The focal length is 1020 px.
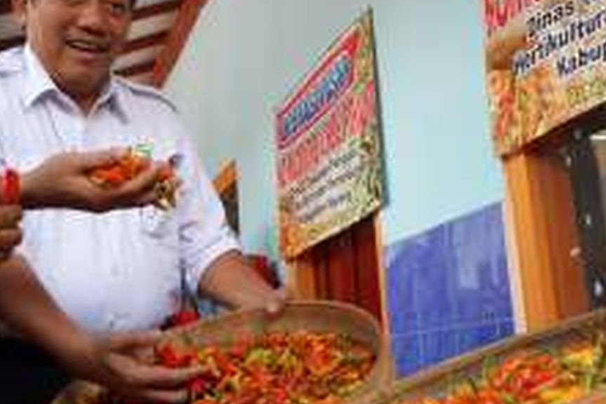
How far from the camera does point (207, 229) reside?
210cm

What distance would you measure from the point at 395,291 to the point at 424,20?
1005 mm

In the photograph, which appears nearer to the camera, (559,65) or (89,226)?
(89,226)

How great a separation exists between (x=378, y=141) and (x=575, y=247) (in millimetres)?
1230

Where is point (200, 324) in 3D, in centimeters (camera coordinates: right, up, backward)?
(-19, -23, -191)

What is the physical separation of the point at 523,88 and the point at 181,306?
1.28m

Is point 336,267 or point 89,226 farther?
point 336,267

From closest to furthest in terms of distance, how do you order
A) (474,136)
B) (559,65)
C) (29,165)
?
(29,165)
(559,65)
(474,136)

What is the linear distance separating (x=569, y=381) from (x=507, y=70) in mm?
1905

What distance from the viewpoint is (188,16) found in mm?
7783

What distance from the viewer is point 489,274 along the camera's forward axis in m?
3.10

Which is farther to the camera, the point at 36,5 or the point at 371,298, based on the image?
the point at 371,298

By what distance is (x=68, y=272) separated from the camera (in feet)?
5.92

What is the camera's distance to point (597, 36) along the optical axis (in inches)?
100

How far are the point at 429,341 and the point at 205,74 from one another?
447 centimetres

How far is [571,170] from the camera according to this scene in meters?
2.86

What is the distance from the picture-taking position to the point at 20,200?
4.51 feet

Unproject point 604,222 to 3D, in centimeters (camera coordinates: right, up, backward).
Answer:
(83, -6, -277)

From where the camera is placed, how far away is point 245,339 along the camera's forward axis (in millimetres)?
1956

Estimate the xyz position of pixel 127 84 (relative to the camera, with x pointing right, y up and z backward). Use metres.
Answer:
(-0.35, 0.24, -2.07)

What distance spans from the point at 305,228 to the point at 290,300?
9.72 ft

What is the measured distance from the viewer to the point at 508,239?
2976mm

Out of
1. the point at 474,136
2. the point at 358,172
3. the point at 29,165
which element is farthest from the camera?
the point at 358,172
